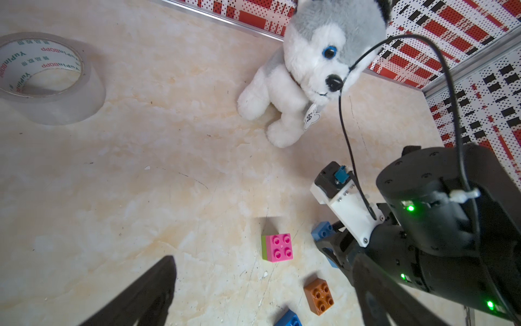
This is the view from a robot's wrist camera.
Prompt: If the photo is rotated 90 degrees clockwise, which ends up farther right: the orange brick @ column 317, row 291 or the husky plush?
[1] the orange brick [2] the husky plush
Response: [2]

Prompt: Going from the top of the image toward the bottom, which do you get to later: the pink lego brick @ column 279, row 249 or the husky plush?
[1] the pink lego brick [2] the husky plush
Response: [1]

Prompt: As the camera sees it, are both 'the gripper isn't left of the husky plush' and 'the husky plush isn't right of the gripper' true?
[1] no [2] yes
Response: [1]

